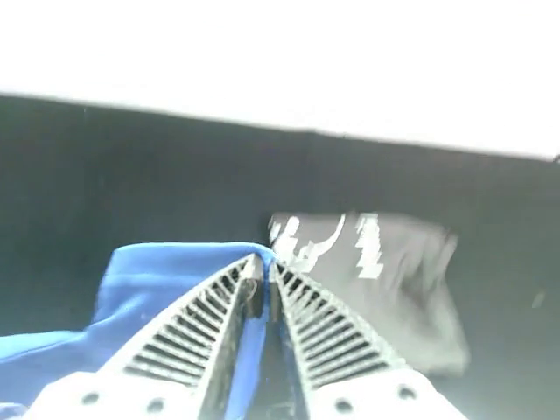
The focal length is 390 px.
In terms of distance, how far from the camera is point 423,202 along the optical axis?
47.8 cm

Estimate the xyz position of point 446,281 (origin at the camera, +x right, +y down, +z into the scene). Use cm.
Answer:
(16.8, 7.7, 43.0)

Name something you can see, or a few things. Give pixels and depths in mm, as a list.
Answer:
- dark grey shirt (376, 280): 389 mm

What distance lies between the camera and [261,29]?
1.614ft

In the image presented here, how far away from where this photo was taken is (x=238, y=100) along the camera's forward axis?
20.97 inches

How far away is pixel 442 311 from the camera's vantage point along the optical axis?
1.242ft

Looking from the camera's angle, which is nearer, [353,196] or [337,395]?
[337,395]

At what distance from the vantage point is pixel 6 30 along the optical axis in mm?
492

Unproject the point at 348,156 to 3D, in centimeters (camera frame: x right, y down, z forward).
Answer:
(7.2, -6.9, 49.9)

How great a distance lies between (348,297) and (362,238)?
0.224ft

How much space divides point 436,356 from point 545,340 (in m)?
0.144

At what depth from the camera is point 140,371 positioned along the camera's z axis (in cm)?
8.3

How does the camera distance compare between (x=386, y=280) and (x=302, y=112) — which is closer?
(x=386, y=280)

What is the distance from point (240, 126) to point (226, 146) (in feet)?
0.123

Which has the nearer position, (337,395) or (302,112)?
(337,395)

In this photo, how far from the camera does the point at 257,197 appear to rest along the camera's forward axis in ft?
1.479

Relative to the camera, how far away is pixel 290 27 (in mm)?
491

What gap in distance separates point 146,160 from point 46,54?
8.13 inches
